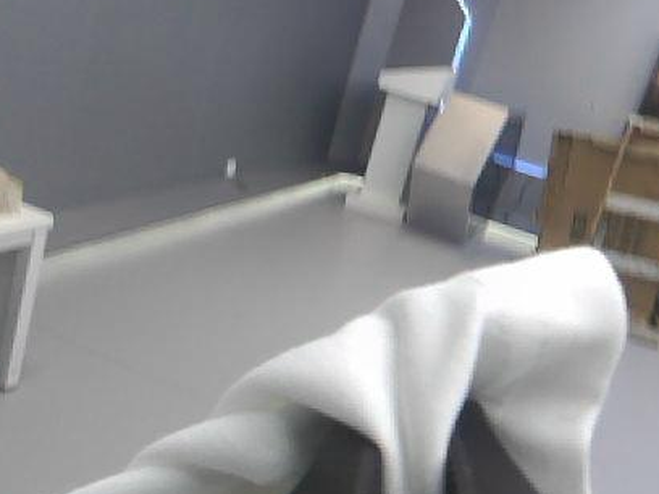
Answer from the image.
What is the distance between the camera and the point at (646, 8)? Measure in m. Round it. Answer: 5.15 m
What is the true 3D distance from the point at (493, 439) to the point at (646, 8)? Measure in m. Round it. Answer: 5.69 m
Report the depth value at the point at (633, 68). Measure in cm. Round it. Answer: 522 cm
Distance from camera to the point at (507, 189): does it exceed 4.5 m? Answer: Yes
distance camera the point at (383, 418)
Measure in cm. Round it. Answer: 10 cm
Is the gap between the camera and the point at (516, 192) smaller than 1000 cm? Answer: Yes
